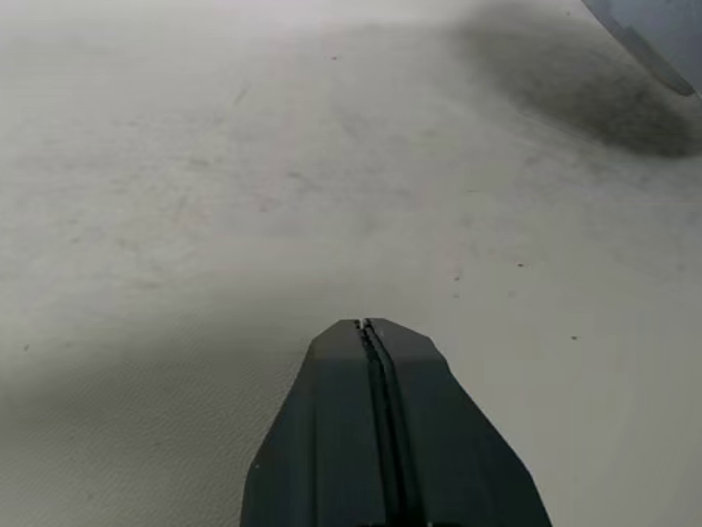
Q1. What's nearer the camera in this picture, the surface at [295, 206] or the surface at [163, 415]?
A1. The surface at [163, 415]

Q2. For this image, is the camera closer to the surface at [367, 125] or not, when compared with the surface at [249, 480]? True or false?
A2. False

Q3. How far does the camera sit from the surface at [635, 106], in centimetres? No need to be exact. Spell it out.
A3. Twenty-one centimetres

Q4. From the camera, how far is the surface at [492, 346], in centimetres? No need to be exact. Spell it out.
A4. Thirteen centimetres

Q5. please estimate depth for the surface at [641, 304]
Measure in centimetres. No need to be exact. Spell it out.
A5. Fourteen centimetres

